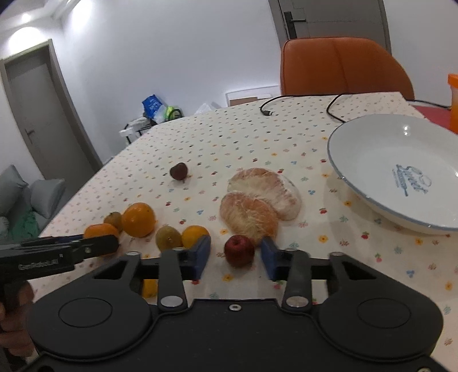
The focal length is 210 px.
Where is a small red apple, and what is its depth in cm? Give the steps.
Pixel: (239, 251)
Edge pixels: (236, 268), (241, 235)
Size in the image = √((241 − 236)² + (268 − 235)²) = 33 px
Actual size ≈ 2.5 cm
Depth = focal length × actual size / size in the image = 210 × 2.5 / 33 = 15.9 cm
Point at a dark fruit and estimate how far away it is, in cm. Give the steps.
Pixel: (178, 170)
Edge pixels: (171, 177), (187, 167)
Size in the image = √((187 − 171)² + (177 − 167)²) = 19 px
Actual size ≈ 2.6 cm
Depth = focal length × actual size / size in the image = 210 × 2.6 / 19 = 28.7 cm
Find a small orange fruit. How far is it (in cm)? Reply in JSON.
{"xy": [149, 287], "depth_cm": 13.3}
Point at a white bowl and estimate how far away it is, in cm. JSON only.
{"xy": [371, 138], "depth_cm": 21.8}
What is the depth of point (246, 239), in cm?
15.8
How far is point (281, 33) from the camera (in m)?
1.22
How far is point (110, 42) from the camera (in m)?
1.50
